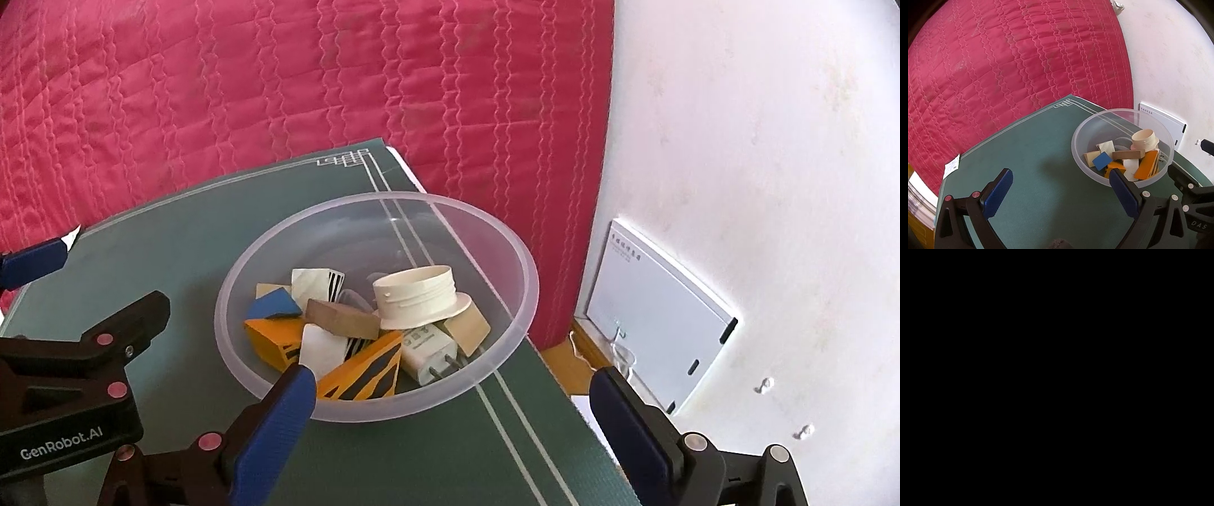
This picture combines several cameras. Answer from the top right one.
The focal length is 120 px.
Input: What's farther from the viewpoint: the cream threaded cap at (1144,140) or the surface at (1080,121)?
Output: surface at (1080,121)
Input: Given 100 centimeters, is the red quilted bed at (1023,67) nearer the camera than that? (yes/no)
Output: yes
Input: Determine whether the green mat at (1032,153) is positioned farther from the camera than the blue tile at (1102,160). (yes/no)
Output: yes
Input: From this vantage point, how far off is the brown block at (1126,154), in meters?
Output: 0.182
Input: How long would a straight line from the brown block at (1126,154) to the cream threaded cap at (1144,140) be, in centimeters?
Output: 4.5
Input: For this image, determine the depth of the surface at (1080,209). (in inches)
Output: 6.5
